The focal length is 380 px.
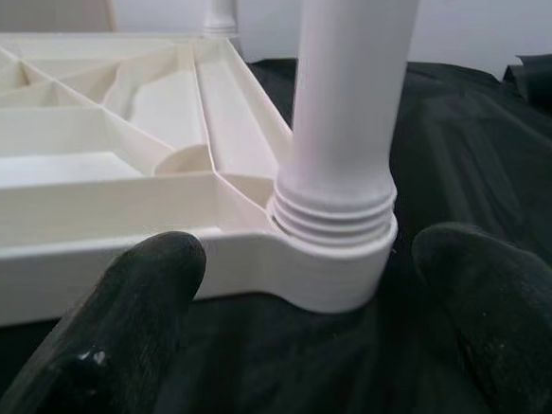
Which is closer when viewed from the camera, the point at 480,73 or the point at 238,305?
the point at 238,305

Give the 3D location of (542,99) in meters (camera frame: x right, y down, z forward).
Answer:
(0.251, -0.102, 0.356)

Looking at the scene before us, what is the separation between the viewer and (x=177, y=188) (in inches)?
7.14

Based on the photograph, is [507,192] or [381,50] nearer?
[381,50]

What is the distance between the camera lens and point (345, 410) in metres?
0.12

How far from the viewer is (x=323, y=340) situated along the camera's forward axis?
14.2 centimetres

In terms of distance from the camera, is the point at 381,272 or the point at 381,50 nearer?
the point at 381,50

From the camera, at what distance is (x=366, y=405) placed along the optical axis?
0.388ft

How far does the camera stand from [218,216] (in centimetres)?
19.1

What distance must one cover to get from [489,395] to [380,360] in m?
0.07

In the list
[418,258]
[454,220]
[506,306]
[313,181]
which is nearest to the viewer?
[506,306]

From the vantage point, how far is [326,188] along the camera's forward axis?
0.13 m

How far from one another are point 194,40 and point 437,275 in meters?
0.47

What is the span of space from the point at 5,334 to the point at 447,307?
14.5cm

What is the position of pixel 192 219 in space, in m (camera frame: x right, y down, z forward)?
(-0.041, 0.006, 0.190)

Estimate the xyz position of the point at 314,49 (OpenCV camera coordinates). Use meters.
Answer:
(0.012, -0.048, 0.117)

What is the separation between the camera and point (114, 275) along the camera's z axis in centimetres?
6.9

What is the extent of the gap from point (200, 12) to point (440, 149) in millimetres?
360

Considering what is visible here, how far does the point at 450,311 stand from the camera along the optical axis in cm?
8.6

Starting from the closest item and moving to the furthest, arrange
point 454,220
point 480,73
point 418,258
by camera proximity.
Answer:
point 418,258 < point 454,220 < point 480,73

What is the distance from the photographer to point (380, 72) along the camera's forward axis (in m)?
0.12

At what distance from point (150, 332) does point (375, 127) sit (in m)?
0.09

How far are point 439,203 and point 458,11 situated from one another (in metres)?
0.34
